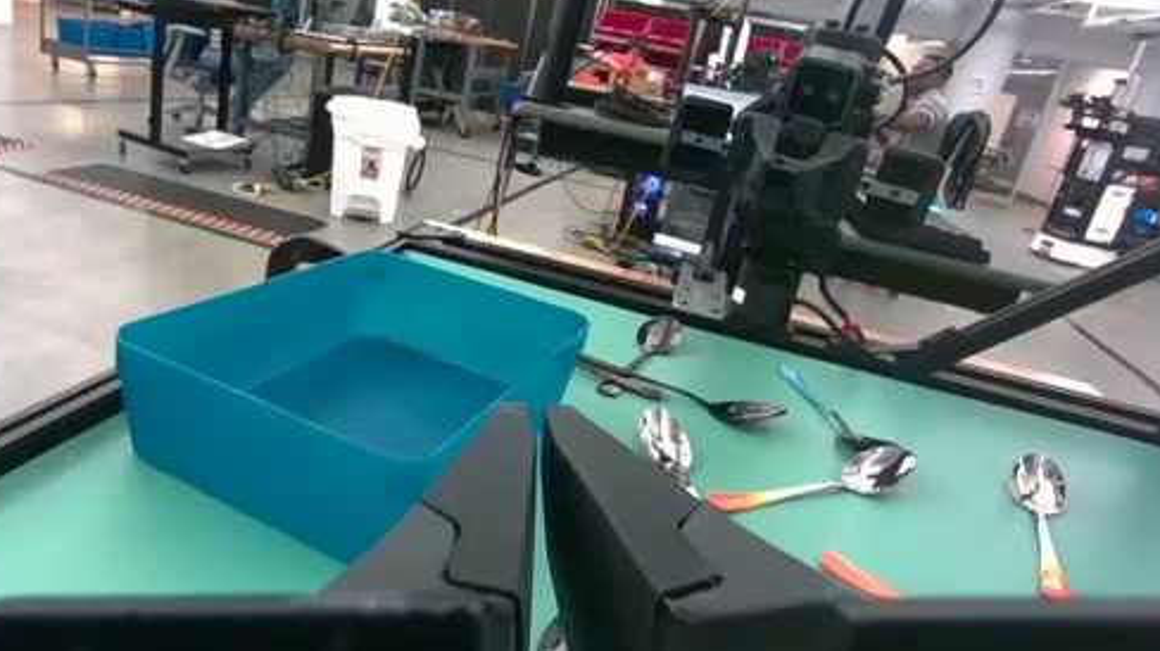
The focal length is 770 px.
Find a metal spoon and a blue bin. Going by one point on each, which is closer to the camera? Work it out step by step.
Metal spoon: pixel (659, 333), depth: about 68.0 cm
Blue bin: pixel (314, 386), depth: about 50.6 cm
Depths: 50.6 < 68.0
Answer: blue bin
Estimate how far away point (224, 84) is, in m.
4.56
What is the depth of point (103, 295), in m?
2.68
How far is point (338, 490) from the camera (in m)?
0.34
